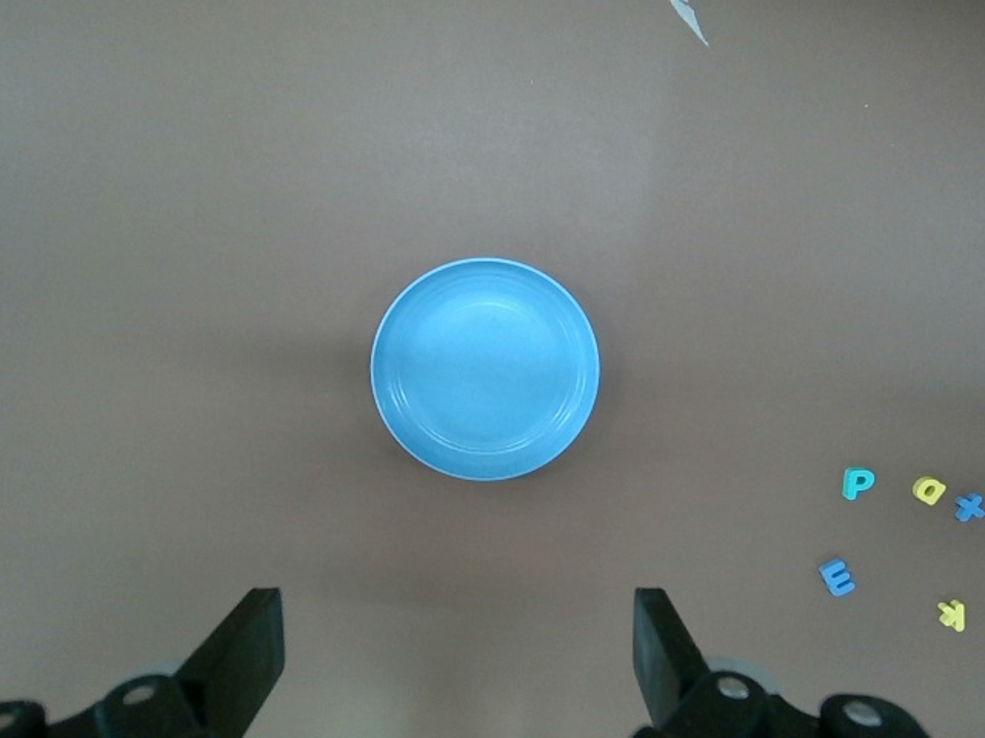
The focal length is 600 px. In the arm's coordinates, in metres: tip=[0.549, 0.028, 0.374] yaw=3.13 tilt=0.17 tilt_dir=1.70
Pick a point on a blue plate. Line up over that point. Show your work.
Blue plate: at (484, 365)
Going straight down, the gripper lands at: (475, 340)
Error right in the image ≈ 0.008 m
Error up in the image ≈ -0.022 m
Image right, in the arm's axes = (cos(yaw), sin(yaw)) = (cos(3.13), sin(3.13)) = (-1.000, 0.012)
Image up, in the arm's axes = (-sin(yaw), cos(yaw)) = (-0.012, -1.000)
Move = error right × image right + error up × image up = 0.008 × (-1.000, 0.012) + (-0.022) × (-0.012, -1.000) = (-0.008, 0.022) m
Target = tip + move = (0.549, 0.028) + (-0.008, 0.022) = (0.541, 0.050) m
Length of the move = √((-0.008)² + 0.022²) = 0.023 m
Lined up to begin with (within 0.02 m)? 0.023 ≥ 0.02, so no
